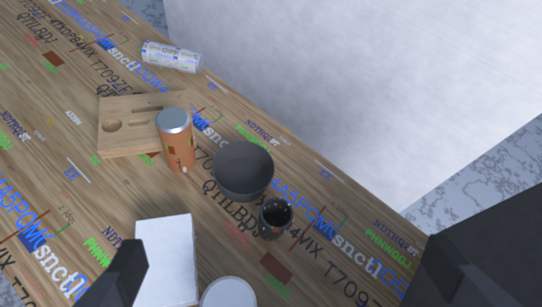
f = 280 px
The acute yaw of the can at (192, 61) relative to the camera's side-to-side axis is 9 degrees.
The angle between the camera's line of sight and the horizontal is 56 degrees.
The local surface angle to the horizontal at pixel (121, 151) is 88 degrees.
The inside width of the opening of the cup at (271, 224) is 46 millimeters.
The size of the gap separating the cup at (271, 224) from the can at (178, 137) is 161 millimeters.
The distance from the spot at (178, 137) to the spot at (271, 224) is 220 millimeters.
